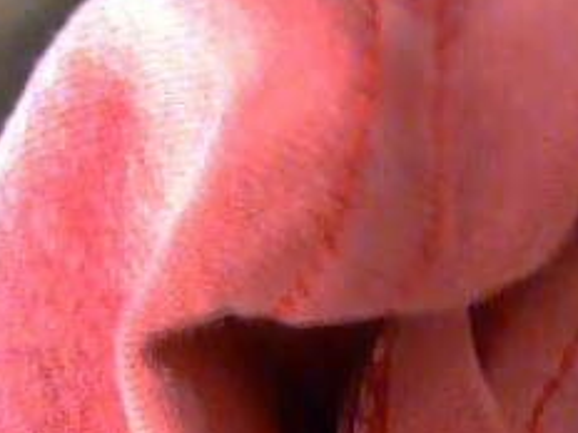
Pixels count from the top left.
Question: What's the depth of point 322,160 in this frame, in millimetres? Reply in plain English.
Answer: The depth of point 322,160 is 71 mm.

Question: What's the depth of point 180,294 in this frame, in millimetres? Reply in plain English.
Answer: The depth of point 180,294 is 78 mm.

Question: What's the depth of point 290,110 in this frame, in millimetres? Reply in plain English.
Answer: The depth of point 290,110 is 71 mm.

Question: What's the depth of point 163,28 in this frame, in millimetres? Reply in plain English.
Answer: The depth of point 163,28 is 78 mm.

Question: What's the depth of point 282,180 in this frame, in millimetres? Reply in plain English.
Answer: The depth of point 282,180 is 73 mm.

Question: What's the depth of point 88,237 in this frame, in millimetres? Reply in plain English.
Answer: The depth of point 88,237 is 90 mm.

